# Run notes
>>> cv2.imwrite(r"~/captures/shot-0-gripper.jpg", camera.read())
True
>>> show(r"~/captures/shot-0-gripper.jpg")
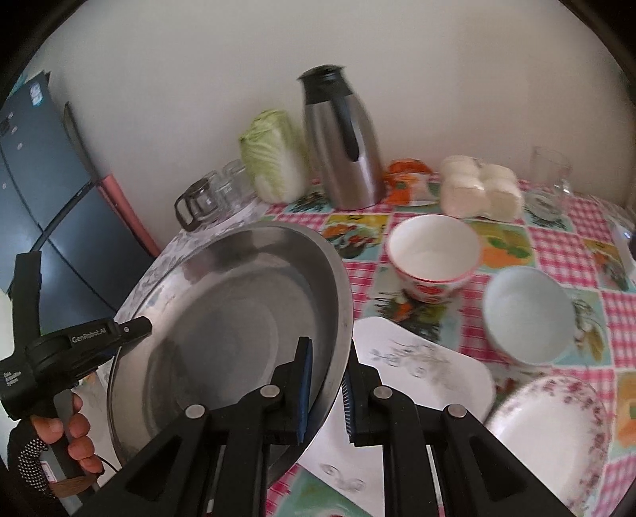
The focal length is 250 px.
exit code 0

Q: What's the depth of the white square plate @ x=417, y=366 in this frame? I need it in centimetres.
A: 22.1 centimetres, roughly.
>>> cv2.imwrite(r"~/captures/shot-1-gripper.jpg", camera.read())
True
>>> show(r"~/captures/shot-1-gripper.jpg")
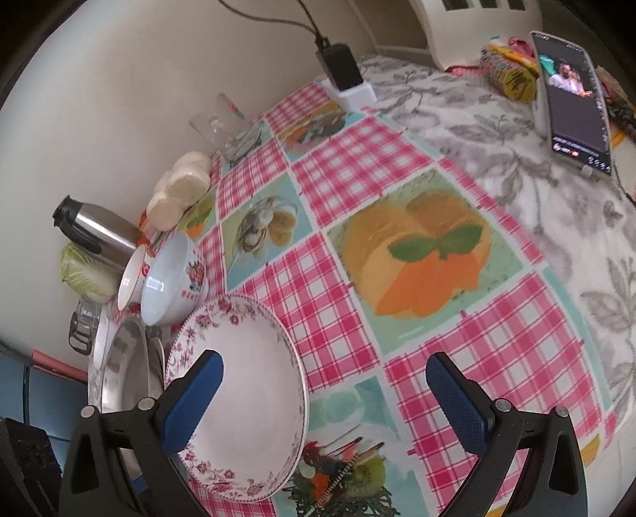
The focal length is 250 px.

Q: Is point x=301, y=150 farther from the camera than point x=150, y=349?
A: Yes.
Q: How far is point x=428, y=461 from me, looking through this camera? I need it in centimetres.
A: Depth: 10.5 centimetres.
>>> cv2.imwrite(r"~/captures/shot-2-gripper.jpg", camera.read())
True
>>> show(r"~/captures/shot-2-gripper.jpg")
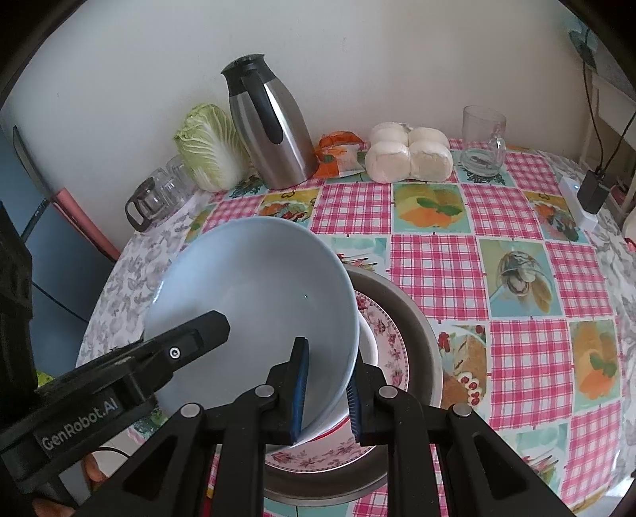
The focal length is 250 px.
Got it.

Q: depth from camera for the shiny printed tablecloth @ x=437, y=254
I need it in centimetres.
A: Depth: 29.0 centimetres.
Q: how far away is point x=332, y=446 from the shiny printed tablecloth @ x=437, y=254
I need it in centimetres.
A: That's roughly 25.2 centimetres.
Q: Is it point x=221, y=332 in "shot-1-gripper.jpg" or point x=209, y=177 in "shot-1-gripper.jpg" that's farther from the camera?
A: point x=209, y=177 in "shot-1-gripper.jpg"
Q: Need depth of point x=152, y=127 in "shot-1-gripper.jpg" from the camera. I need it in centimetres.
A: Looks like 38.9 centimetres.
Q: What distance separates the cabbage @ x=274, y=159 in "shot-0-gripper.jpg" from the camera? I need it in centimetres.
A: It's roughly 43.4 centimetres from the lens.
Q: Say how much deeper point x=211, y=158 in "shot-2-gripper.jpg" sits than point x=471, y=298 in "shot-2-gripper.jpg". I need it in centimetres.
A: Around 17.3 centimetres, I think.
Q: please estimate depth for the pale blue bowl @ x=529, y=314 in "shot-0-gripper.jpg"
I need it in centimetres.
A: The camera is 19.0 centimetres from the pale blue bowl @ x=529, y=314 in "shot-0-gripper.jpg".
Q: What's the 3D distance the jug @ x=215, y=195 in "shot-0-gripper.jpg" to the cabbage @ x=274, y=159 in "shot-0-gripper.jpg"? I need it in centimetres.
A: Somewhere around 22.1 centimetres.
